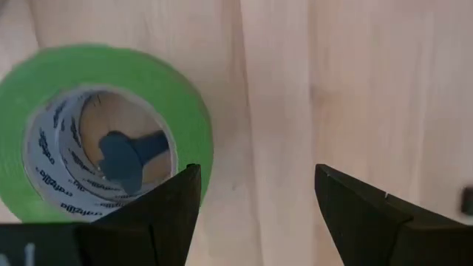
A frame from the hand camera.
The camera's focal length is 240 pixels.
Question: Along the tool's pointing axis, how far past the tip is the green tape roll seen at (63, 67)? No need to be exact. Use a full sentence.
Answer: Projected onto the approach axis, the distance from the fingertips to the green tape roll seen at (63, 67) comes to 0.03 m.

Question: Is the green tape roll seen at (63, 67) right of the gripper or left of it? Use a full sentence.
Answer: Horizontally, the green tape roll seen at (63, 67) is offset from the gripper to the left.

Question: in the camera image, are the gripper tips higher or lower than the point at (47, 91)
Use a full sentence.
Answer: In the camera image, the gripper tips appear lower than the point at (47, 91).

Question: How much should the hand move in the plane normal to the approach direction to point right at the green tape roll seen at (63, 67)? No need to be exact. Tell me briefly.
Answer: It's 0.10 m to the left and 0.05 m up.

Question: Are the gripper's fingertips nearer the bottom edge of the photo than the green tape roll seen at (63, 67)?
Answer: Yes.

